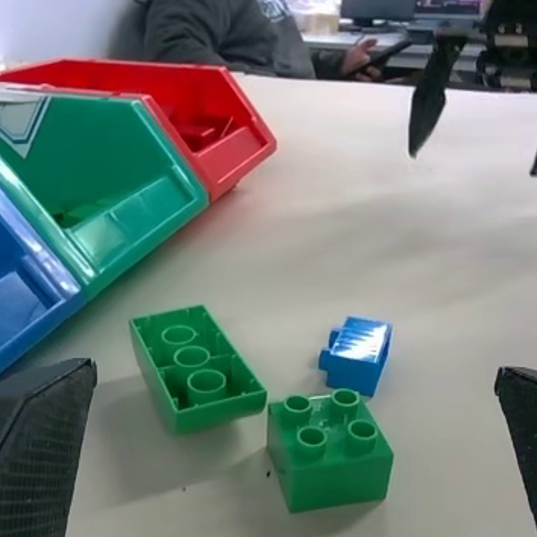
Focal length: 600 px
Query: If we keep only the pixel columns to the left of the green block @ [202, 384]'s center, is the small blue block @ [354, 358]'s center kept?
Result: no
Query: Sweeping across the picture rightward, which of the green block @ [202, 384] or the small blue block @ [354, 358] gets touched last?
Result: the small blue block
